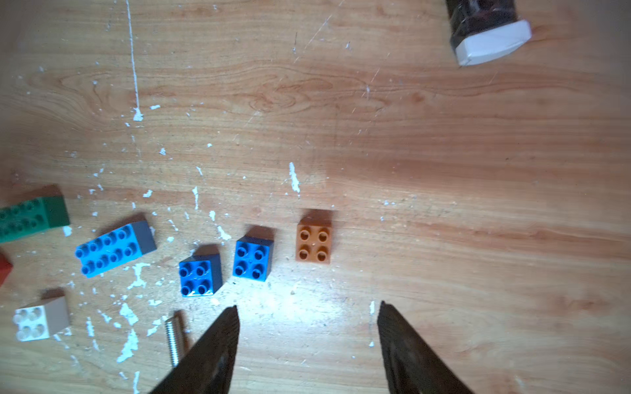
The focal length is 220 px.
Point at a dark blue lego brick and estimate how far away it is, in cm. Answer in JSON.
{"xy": [126, 244], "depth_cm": 21.4}
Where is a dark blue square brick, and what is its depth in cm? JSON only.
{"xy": [253, 253], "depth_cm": 20.1}
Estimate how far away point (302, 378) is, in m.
0.22
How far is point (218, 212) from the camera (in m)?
0.22
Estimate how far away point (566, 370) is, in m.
0.20
